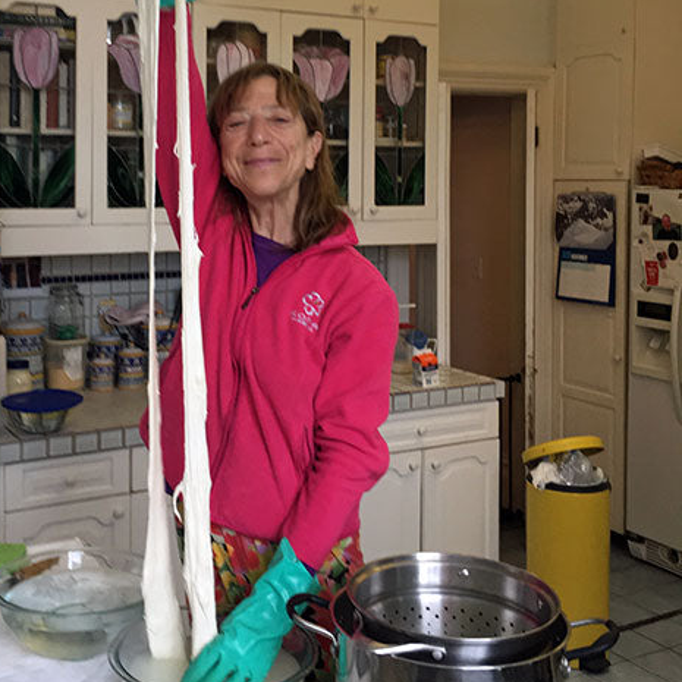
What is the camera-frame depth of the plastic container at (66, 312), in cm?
329.7
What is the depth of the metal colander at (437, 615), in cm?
104.7
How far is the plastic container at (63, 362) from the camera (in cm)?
320.7
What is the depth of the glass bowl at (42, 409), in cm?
270.3
